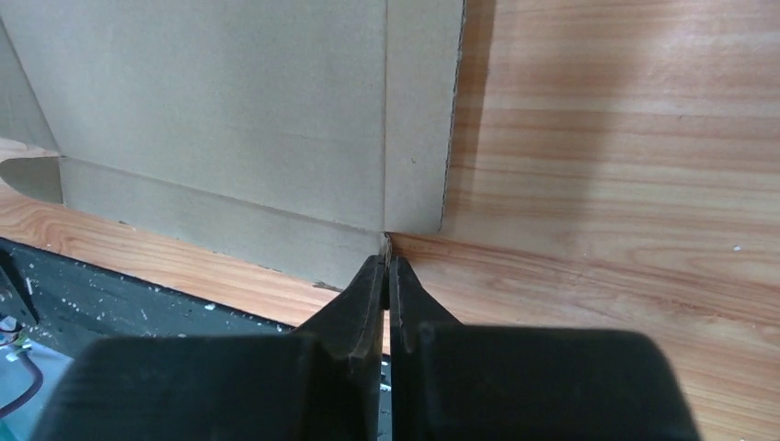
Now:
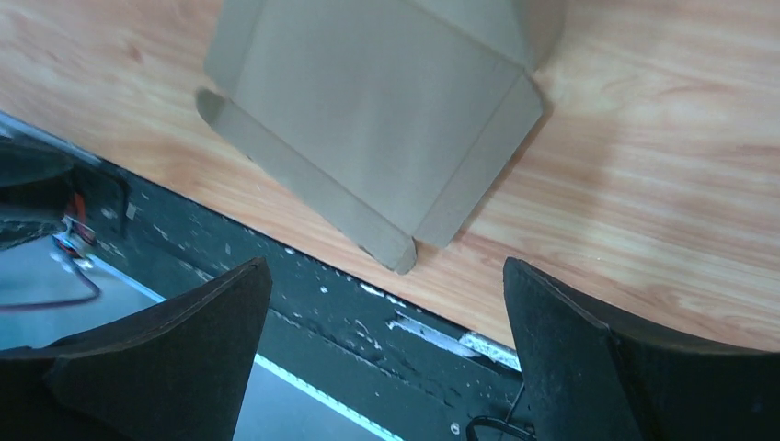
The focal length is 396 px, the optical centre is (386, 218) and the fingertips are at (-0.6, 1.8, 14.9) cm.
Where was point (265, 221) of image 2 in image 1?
[169, 274]
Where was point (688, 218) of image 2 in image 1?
out of view
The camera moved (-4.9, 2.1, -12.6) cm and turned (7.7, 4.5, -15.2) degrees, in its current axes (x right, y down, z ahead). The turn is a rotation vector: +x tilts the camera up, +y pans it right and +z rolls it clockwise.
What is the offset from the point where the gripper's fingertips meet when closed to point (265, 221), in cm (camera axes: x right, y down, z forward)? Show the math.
Match in image 1: (169, 274)
Lens distortion: small
With the camera's turn undone = (169, 274) rotated by (-7.7, -4.5, 15.2) degrees = (107, 265)
Parallax in x = 107 - 265 = -158 px
Pixels from centre = 107 - 386 = -279 px
Depth = (focal length * move right - pixels from centre * move ahead) / parallax = (396 * (-4.9) - (-279) * (-12.6)) / (-158) = (-1940.4 - 3515.4) / (-158) = -5455.8 / (-158) = 34.5 cm
Right of the camera = (x - centre x) * depth / focal length = (265 - 386) * 34.5 / 396 = -10.5 cm
Down from the camera = (y - centre y) * depth / focal length = (221 - 218) * 34.5 / 396 = 0.3 cm
From the fingertips = (right, down, depth) - fingertips = (-10.5, 0.3, 34.5) - (-0.6, 1.8, 14.9) = (-9.9, -1.5, 19.6) cm
Between the fingers? no
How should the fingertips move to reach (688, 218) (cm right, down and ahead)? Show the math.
Match in image 1: out of view, so can't triangulate
Depth by eye ≈ 21.1 cm
Right of the camera ≈ 16.3 cm
Down from the camera ≈ 0.0 cm
From the fingertips = (right, down, depth) - fingertips = (16.3, 0.0, 21.1) - (-0.6, 1.8, 14.9) = (16.9, -1.8, 6.2) cm
Between the fingers? no
